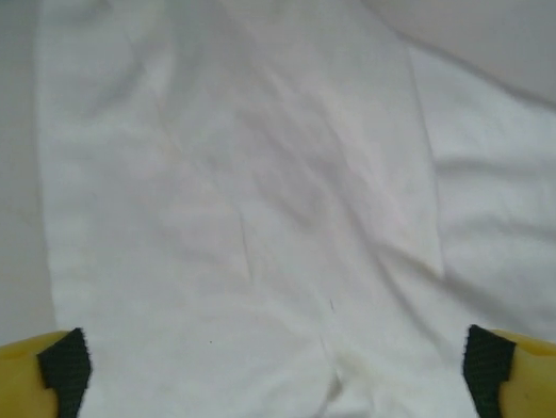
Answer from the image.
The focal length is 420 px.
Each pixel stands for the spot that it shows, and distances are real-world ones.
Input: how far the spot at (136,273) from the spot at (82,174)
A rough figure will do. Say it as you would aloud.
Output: six centimetres
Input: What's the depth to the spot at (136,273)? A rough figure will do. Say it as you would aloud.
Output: twenty-three centimetres
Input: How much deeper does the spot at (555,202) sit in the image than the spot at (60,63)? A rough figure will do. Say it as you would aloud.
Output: ten centimetres
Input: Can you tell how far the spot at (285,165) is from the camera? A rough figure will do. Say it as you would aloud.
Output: twenty-five centimetres
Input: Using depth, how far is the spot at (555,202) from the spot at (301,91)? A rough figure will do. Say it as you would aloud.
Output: twenty-one centimetres
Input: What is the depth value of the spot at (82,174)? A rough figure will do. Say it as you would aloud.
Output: twenty-two centimetres
